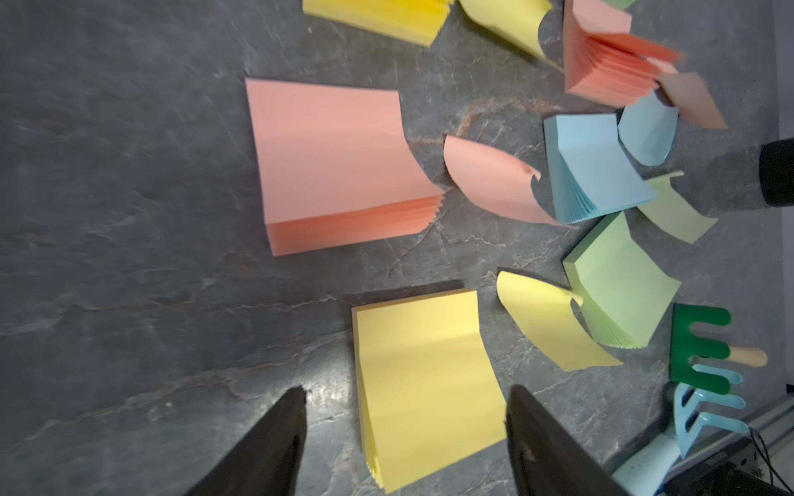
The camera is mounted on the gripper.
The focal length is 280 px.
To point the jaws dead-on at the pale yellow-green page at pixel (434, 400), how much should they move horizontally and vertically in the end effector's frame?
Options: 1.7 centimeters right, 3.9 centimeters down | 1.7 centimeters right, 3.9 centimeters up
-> 1.7 centimeters right, 3.9 centimeters down
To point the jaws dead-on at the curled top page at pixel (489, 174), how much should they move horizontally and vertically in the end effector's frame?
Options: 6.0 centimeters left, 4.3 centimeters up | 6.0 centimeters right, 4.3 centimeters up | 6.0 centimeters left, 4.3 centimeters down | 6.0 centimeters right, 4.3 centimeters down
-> 6.0 centimeters right, 4.3 centimeters up
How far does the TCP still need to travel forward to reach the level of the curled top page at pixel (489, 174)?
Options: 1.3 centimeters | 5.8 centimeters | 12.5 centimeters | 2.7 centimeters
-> 12.5 centimeters
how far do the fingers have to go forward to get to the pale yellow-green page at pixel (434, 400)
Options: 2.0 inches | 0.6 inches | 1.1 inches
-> 1.1 inches
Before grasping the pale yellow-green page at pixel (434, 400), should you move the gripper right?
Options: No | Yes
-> Yes
